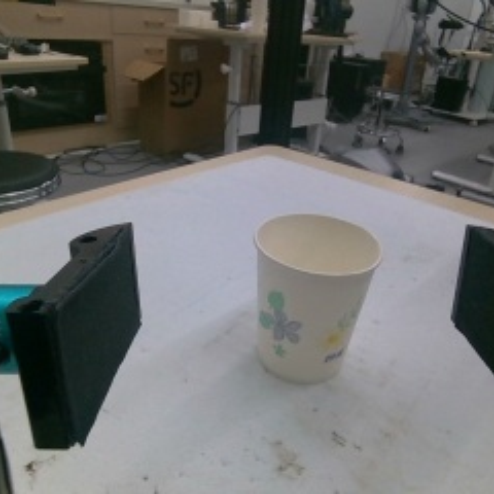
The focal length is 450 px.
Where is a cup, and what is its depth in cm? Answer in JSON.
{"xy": [318, 297], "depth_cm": 22.2}
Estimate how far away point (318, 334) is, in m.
0.237
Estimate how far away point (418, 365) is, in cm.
28.2
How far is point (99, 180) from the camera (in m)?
2.243
